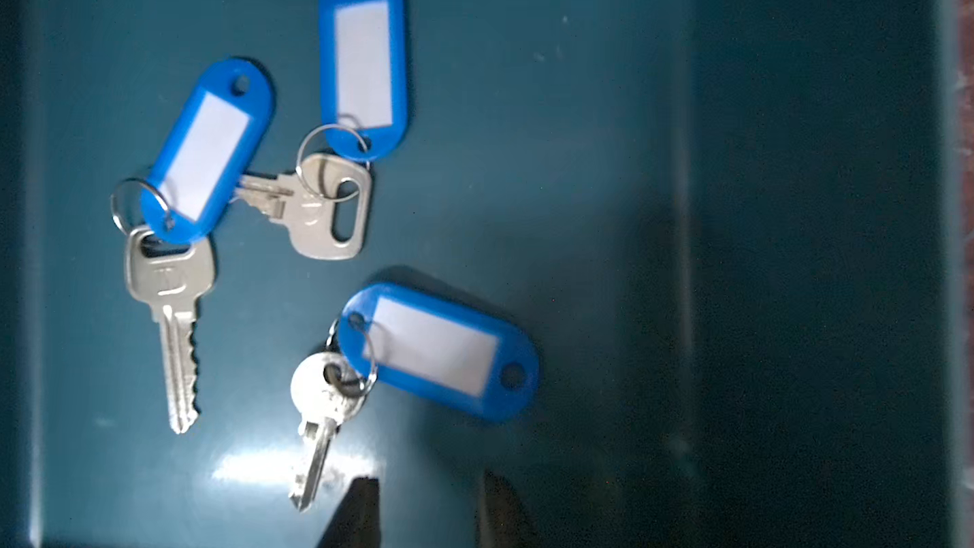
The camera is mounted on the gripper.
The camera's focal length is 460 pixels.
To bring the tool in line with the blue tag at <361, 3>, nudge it left.
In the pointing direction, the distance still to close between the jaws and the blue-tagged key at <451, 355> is 3 cm.
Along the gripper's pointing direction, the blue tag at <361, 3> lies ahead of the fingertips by 7 cm.
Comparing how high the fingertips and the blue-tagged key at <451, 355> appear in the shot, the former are lower.
